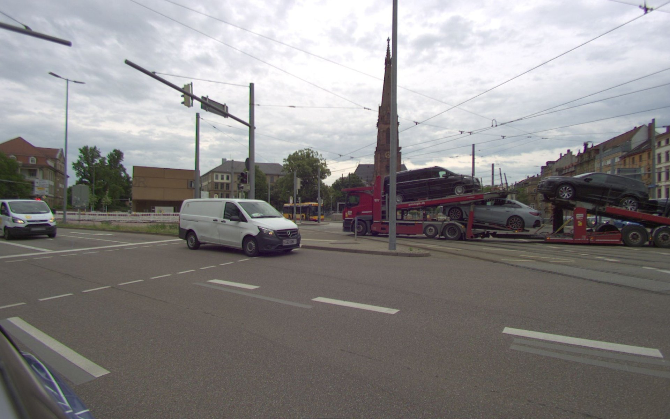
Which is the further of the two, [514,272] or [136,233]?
[136,233]

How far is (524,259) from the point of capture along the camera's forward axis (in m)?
10.2

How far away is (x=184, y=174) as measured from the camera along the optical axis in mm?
53134

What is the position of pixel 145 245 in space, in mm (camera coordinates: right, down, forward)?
(-7755, 1528, 14626)

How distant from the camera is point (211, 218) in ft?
40.4

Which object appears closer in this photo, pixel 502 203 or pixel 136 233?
pixel 502 203

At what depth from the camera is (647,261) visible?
10208mm

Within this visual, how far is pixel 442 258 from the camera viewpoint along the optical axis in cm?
1037

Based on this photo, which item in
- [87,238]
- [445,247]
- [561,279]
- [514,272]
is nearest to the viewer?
[561,279]

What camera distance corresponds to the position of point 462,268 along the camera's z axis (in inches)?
342

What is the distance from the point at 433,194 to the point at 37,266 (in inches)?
655

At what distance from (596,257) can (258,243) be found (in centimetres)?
1084

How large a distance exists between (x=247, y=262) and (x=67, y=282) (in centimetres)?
424

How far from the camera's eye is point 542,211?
646 inches

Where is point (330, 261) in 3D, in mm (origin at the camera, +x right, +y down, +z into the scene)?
(23, 1522, 10383)

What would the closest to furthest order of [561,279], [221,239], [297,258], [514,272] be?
[561,279] < [514,272] < [297,258] < [221,239]

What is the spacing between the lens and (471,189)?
58.6ft

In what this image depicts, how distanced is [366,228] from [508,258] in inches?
418

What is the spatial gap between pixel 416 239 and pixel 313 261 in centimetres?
1066

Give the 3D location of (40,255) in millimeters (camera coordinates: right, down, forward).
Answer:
(-9642, 1528, 11614)

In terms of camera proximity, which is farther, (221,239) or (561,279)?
(221,239)

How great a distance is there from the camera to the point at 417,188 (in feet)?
63.1

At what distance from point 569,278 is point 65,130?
35722 millimetres
